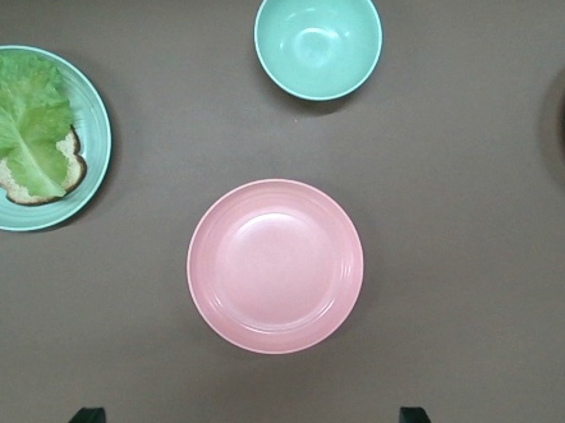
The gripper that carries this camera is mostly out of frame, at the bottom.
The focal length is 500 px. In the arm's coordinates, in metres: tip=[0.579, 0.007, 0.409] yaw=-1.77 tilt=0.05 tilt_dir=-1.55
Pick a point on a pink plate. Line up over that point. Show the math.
Pink plate: pixel (276, 254)
Where the gripper would land: (258, 259)
Offset right in the picture ~ 0.022 m
Offset up in the picture ~ 0.004 m
Picture right, in the arm's axes = (cos(yaw), sin(yaw)) = (cos(-1.77), sin(-1.77)) = (-0.198, -0.980)
Picture up, in the arm's axes = (-sin(yaw), cos(yaw)) = (0.980, -0.198)
Move = offset right * picture right + offset up * picture up = 0.022 * (-0.198, -0.980) + 0.004 * (0.980, -0.198) = (0.000, -0.022) m
Goal = tip + move = (0.579, 0.007) + (0.000, -0.022) = (0.579, -0.015) m
Length of the move = sqrt(0.000**2 + (-0.022)**2) = 0.022 m
Lined up before moving (within 0.02 m)? 0.022 >= 0.02, so no
